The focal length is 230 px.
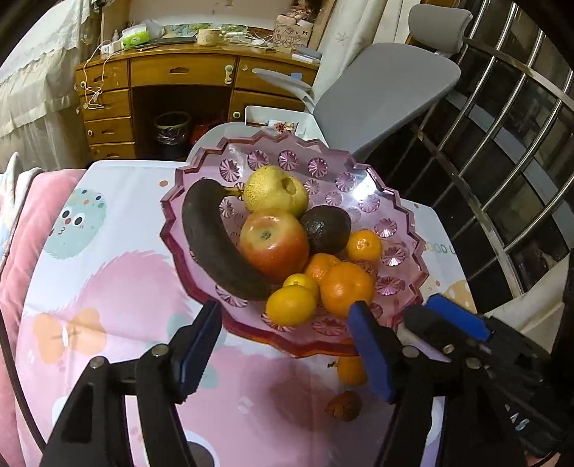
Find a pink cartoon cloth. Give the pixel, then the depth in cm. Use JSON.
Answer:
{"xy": [106, 277], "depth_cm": 19.0}

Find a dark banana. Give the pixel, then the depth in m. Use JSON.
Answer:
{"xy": [212, 246], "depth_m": 0.166}

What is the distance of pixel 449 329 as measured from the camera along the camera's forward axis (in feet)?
0.326

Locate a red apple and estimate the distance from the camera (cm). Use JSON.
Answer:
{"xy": [273, 243], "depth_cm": 19.4}

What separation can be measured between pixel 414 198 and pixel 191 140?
48.29 inches

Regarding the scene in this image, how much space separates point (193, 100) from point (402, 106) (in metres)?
1.269

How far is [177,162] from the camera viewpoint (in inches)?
12.59

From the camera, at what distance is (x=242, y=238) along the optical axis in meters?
0.206

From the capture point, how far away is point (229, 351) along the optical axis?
0.612 ft

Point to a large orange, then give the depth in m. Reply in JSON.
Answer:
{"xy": [345, 289], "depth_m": 0.176}

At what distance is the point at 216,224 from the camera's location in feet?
0.584

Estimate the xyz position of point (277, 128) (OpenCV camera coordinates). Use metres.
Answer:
(-0.032, -0.363, 0.751)

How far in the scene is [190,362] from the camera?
69 millimetres

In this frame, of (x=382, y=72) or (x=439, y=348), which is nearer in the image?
(x=439, y=348)

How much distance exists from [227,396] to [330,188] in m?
0.278

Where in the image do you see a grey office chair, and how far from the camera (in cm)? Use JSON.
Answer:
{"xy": [382, 91], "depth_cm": 46.5}

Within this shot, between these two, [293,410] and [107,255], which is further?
[107,255]

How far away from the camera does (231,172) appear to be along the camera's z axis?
267 mm

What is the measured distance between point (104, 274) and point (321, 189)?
29.2cm

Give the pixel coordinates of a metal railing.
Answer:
[539, 144]

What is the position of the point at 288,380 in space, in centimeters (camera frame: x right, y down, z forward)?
(0.2, 13.4, 18.2)

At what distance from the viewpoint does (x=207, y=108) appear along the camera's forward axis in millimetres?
1250

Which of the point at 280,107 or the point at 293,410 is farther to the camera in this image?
the point at 280,107
